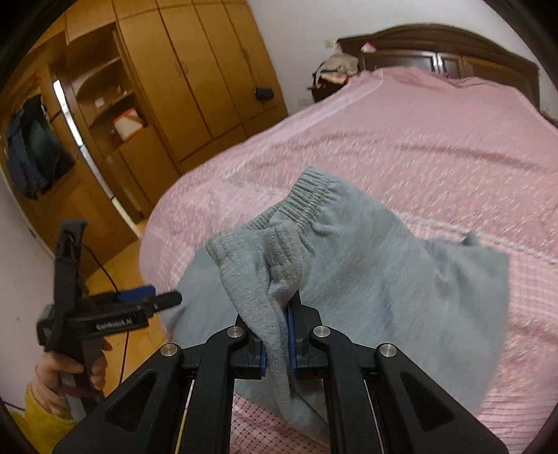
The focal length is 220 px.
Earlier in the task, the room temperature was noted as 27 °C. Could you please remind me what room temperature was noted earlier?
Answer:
27 °C
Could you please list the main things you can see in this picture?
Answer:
Bed, grey garment, wooden wardrobe, black grippers, a hand
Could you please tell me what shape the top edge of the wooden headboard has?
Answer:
Curved, like an arch
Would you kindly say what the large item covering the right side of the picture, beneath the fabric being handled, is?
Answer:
It is a bed with a pink patterned cover.
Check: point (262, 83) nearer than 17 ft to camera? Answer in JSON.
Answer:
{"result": true}
